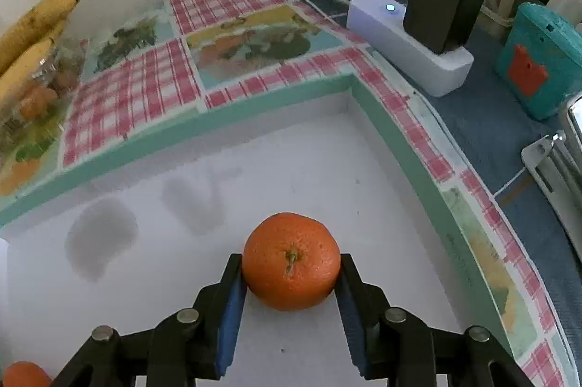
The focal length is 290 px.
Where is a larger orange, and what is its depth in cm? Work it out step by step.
Location: (292, 256)
Edge pixels: (244, 247), (336, 278)
Span in pixels = sqrt((336 - 244)**2 + (278 - 247)**2) = 97 px
Real span ~ 3.7 cm
Depth = focal length * real span / span in pixels = 290 * 3.7 / 97 = 11.1 cm
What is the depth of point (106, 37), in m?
0.272
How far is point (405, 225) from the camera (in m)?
0.139
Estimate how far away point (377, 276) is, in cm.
12.9
